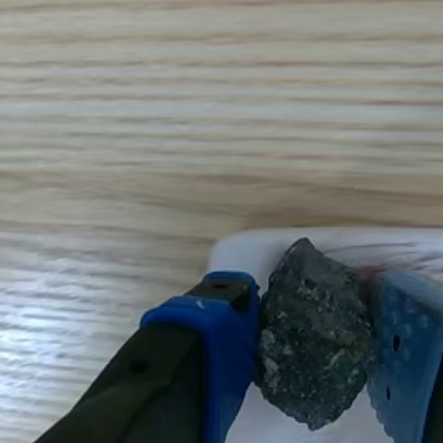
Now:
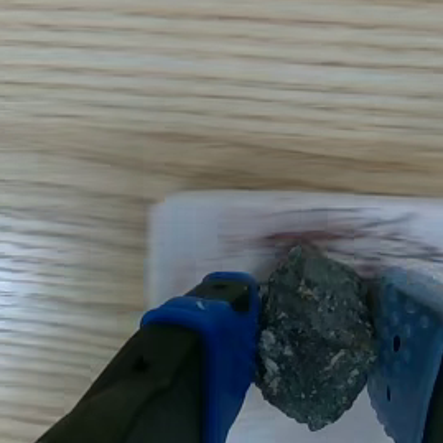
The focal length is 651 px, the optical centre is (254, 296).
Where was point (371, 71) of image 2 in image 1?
[423, 108]
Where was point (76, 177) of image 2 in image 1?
[140, 220]
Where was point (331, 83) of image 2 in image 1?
[384, 120]
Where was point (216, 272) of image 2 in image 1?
moved
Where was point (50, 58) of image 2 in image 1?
[114, 110]
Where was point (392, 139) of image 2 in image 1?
out of view
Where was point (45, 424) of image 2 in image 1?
out of view
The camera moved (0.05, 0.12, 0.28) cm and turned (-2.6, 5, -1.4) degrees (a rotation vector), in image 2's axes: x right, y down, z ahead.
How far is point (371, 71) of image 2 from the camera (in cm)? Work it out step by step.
Same point in image 1: (423, 108)
Lens distortion: small
With the camera's turn undone = (423, 108) rotated by (2.6, -5, 1.4) degrees = (370, 83)
Parallax in y = 83 - 71 = 12 px
Pixels from centre = 83 - 296 = -213 px
Depth = (focal length * move down - pixels from centre * move ahead) / parallax = (651 * 0.12 - (-213) * 0.28) / 12 = (78.12 - (-59.64)) / 12 = 137.76 / 12 = 11.5 cm
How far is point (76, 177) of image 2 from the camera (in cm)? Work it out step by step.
Same point in image 1: (140, 220)
Lens distortion: small
With the camera's turn undone = (140, 220) rotated by (2.6, -5, 1.4) degrees = (82, 185)
Parallax in y = 185 - 177 = 8 px, too small to triangulate
Estimated depth ≈ 13.4 cm
